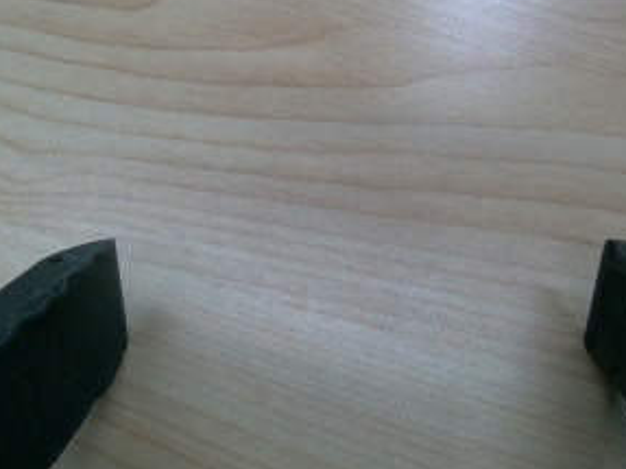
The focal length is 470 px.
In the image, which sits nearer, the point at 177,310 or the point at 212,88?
the point at 177,310

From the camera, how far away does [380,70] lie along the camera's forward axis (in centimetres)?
13.0

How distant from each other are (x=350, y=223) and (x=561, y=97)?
0.07 meters

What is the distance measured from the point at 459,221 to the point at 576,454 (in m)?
0.05

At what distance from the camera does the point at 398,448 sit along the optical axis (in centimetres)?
8.9

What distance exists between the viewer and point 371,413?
92 mm

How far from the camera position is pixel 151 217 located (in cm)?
11.1

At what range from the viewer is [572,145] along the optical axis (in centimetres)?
12.0

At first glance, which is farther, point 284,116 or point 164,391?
point 284,116

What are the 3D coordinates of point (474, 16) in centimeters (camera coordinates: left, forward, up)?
(-4.8, 14.0, 6.5)

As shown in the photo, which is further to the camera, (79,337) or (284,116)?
(284,116)

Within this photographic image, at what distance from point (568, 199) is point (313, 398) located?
76 mm

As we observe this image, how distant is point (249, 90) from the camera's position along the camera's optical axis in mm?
127

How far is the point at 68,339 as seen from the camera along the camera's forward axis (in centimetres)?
7.0

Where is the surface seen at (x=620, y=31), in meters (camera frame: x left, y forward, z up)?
(-0.091, 0.137, 0.060)

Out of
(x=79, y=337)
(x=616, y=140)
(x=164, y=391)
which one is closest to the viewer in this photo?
(x=79, y=337)

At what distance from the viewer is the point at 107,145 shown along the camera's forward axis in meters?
0.12

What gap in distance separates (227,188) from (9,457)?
2.73 inches

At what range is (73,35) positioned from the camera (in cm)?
13.7

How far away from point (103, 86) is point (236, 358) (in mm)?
84

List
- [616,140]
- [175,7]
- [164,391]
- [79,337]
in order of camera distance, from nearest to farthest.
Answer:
[79,337] → [164,391] → [616,140] → [175,7]

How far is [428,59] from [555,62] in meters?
0.04

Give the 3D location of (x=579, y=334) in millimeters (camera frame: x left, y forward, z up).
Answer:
(-56, 99, -21)
